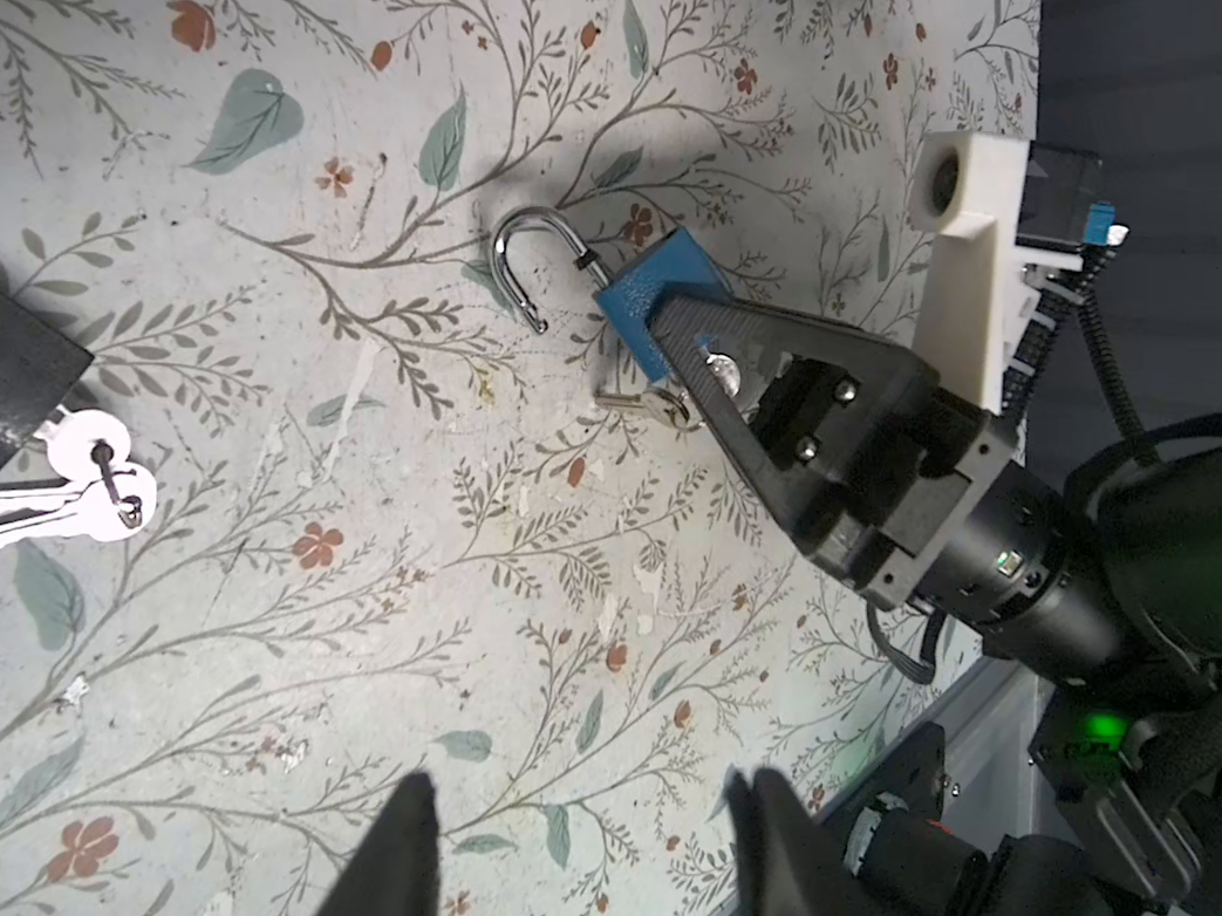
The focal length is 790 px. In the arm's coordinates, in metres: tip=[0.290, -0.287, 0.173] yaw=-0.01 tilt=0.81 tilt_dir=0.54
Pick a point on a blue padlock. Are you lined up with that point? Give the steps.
Blue padlock: at (648, 296)
Going straight down, the gripper lands at: (183, 536)
Error right in the picture ≈ 0.141 m
Error up in the picture ≈ 0.060 m
Picture right, in the arm's axes = (cos(yaw), sin(yaw)) = (cos(-0.01), sin(-0.01)) = (1.000, -0.010)
Picture up, in the arm's axes = (-sin(yaw), cos(yaw)) = (0.010, 1.000)
Move = error right × picture right + error up × picture up = 0.141 × (1.000, -0.010) + 0.060 × (0.010, 1.000) = (0.142, 0.059) m
Goal = tip + move = (0.290, -0.287) + (0.142, 0.059) = (0.432, -0.228) m
Length of the move = √(0.142² + 0.059²) = 0.154 m
Lined up (within 0.02 m)? 0.154 ≥ 0.02, so no
